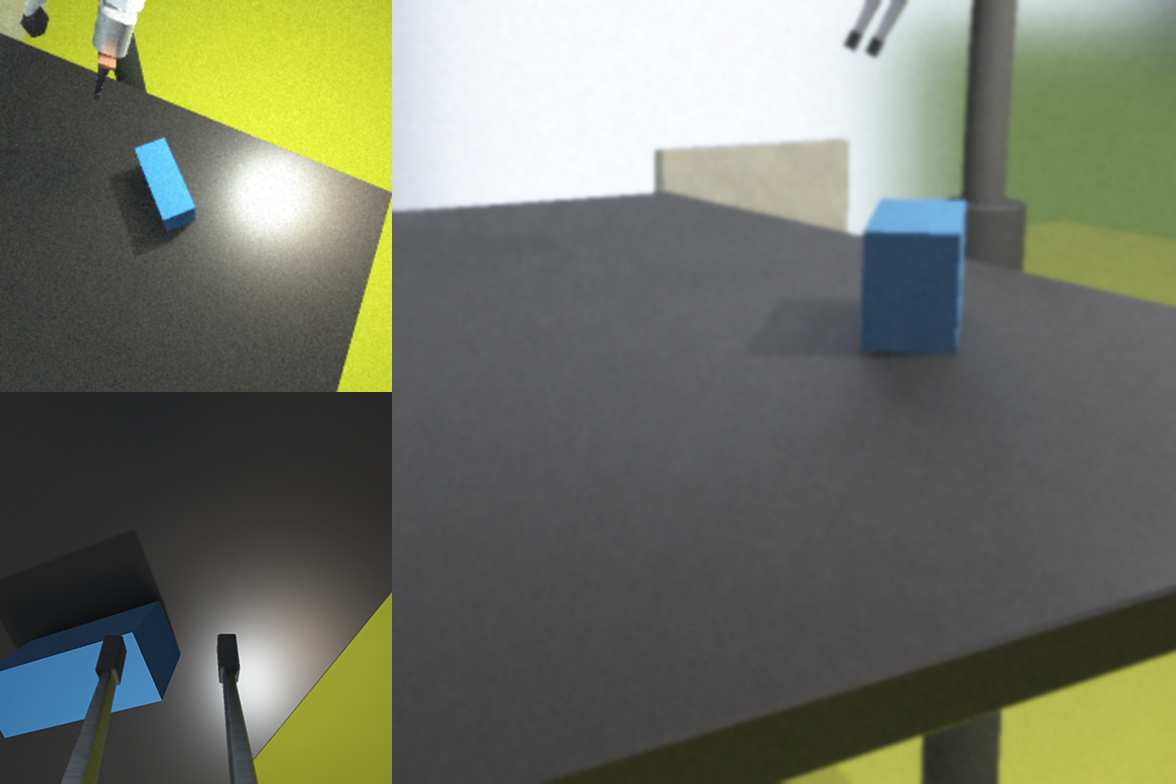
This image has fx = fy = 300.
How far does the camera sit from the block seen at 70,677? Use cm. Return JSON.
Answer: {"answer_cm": 25.1}
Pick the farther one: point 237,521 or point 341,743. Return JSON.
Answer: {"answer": "point 341,743"}
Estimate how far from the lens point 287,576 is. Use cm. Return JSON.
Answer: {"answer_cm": 28.0}
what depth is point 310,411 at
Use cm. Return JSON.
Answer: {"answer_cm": 24.1}
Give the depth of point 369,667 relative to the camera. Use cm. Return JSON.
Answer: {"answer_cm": 115.9}
